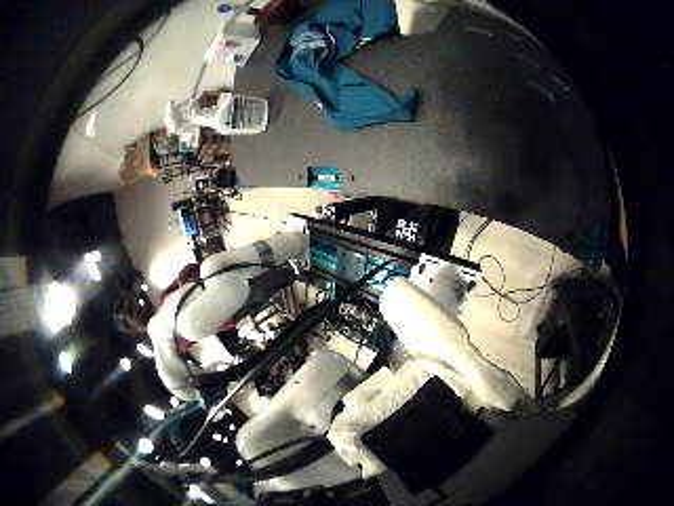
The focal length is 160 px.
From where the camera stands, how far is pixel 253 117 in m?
0.31

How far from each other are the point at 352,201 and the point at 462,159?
0.42 metres

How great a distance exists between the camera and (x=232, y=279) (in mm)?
316

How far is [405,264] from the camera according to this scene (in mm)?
336

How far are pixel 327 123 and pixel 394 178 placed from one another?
0.17 metres

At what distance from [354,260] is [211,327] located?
1.252ft

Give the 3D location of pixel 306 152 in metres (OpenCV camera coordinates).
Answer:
(-0.062, -0.212, 0.312)

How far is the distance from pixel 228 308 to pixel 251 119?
0.48 meters

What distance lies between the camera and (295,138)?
1.034 feet

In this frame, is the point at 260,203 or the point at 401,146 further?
the point at 260,203

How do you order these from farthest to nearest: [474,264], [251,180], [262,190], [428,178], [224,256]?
1. [262,190]
2. [251,180]
3. [224,256]
4. [474,264]
5. [428,178]

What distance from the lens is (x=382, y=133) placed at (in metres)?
0.20

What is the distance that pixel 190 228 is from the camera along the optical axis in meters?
3.27

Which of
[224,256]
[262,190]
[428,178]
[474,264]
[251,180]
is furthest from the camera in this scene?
[262,190]

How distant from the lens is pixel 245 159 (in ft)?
1.66

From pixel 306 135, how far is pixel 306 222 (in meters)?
0.25

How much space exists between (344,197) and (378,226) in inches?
16.78

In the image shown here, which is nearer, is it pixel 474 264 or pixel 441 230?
pixel 474 264

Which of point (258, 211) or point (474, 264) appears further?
point (258, 211)

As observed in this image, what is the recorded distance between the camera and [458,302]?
250mm

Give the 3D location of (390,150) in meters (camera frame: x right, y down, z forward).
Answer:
(0.083, -0.148, 0.207)

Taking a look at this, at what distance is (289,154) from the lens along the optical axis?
34.7 cm

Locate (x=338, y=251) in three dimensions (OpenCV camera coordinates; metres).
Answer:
(0.008, 0.006, 0.447)
